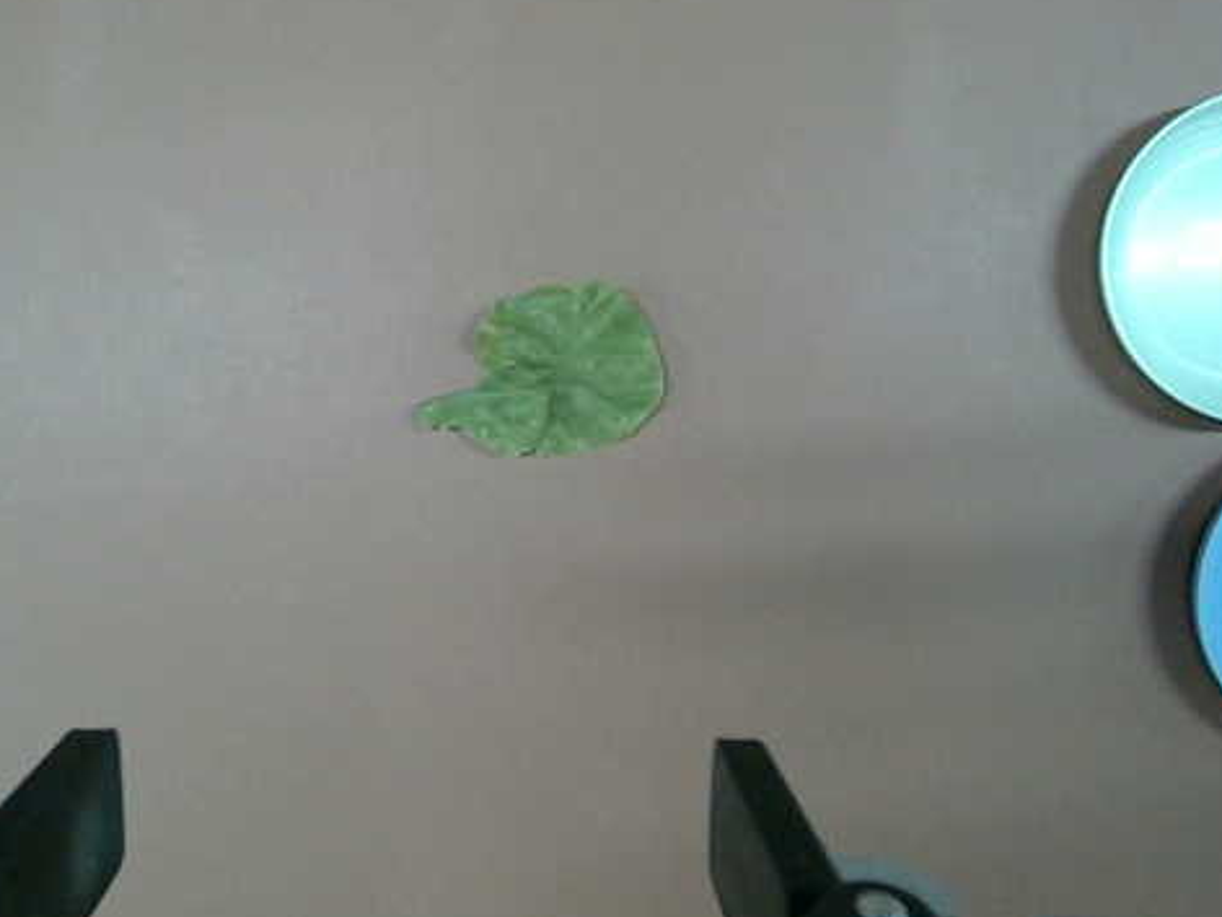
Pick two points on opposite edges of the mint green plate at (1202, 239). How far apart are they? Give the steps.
Actual size ≈ 17.9 cm
Edge pixels: (1201, 104), (1201, 410)
Size in pixels = 410 − 104 = 306 px
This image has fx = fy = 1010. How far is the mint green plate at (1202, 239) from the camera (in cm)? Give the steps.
Distance = focal length × actual size / size in pixels = 1010 × 17.9 / 306 = 59.1 cm
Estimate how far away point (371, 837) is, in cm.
62.0
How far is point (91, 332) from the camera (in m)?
0.624
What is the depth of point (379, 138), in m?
0.619
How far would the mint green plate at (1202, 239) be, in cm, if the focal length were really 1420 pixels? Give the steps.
Distance = focal length × actual size / size in pixels = 1420 × 17.9 / 306 = 83.1 cm
